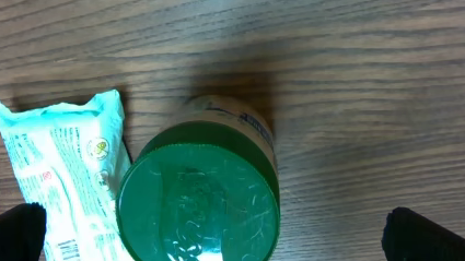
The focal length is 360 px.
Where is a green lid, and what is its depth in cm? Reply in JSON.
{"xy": [199, 216], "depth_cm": 13.3}
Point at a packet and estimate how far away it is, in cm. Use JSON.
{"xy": [62, 138], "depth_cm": 19.8}
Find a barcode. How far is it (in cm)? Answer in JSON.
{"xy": [68, 247], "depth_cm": 22.6}
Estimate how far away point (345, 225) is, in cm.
22.0
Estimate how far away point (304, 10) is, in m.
0.20
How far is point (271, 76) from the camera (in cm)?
20.6
